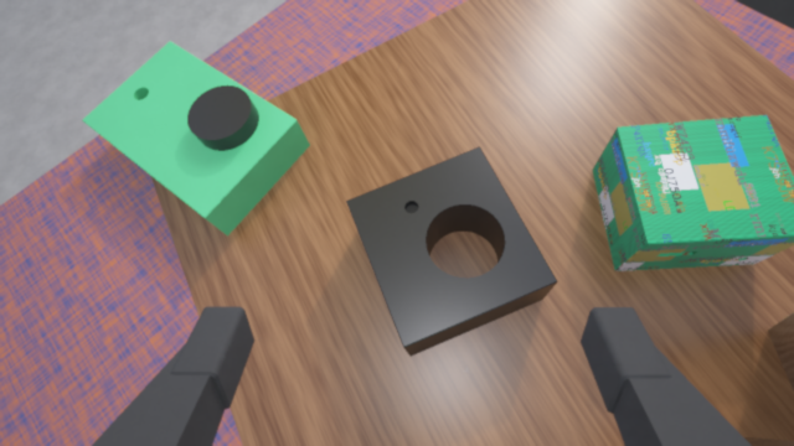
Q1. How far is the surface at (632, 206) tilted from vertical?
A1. 2°.

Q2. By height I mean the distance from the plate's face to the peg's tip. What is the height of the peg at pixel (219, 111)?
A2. 11 millimeters.

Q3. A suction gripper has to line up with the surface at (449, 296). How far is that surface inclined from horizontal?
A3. 0°.

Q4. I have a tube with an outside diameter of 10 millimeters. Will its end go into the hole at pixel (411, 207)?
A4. No.

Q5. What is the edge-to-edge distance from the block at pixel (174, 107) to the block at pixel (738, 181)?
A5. 168 millimeters.

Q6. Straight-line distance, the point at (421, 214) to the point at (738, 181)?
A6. 140 millimeters.

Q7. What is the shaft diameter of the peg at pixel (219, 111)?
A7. 37 millimeters.

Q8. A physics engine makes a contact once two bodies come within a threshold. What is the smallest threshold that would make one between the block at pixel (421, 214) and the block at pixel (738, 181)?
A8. 40 millimeters.

